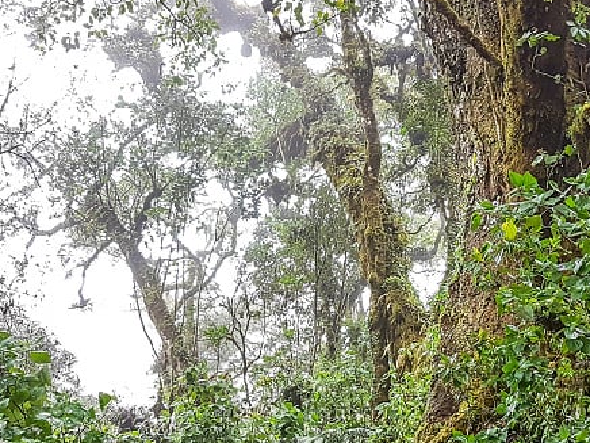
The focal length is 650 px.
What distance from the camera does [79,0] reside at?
6727 millimetres

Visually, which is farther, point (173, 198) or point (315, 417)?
point (173, 198)

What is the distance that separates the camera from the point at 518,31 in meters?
4.37

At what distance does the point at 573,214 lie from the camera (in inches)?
88.1

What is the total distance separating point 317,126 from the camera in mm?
12493

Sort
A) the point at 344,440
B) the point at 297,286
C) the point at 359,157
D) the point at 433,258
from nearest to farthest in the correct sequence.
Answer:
the point at 344,440 < the point at 359,157 < the point at 297,286 < the point at 433,258

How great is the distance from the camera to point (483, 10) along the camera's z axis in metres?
5.68

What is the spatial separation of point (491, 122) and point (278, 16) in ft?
6.32

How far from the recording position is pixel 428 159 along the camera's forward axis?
13.0 meters

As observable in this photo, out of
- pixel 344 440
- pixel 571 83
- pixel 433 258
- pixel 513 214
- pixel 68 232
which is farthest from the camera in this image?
pixel 433 258

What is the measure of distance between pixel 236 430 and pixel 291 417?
863 millimetres

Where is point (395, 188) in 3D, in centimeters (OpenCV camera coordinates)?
(261, -81, 1701)

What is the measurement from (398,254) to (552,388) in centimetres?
766

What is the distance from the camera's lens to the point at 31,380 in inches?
107

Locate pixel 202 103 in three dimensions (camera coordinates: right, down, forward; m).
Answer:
(-2.25, -2.82, 16.20)

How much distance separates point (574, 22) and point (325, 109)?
11363mm

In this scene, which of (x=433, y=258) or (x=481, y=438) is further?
(x=433, y=258)

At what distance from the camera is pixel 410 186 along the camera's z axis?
18143mm

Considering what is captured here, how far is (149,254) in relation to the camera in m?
15.1

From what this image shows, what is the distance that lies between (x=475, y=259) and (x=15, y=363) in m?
2.10

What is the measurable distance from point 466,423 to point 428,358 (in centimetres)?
168

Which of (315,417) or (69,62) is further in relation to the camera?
(69,62)

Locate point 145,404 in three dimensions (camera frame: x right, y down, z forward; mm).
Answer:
(-3397, 4160, 14581)
